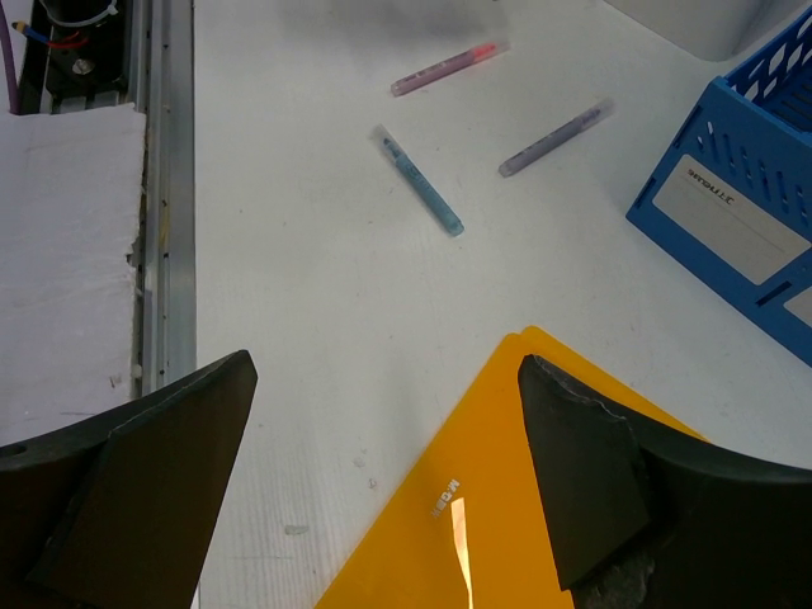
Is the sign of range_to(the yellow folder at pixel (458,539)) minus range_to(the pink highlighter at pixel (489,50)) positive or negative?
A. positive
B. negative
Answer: B.
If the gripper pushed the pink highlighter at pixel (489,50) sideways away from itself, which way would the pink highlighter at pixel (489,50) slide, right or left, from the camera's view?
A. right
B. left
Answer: A.
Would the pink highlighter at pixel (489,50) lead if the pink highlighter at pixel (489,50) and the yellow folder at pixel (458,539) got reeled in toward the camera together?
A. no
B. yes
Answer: A.
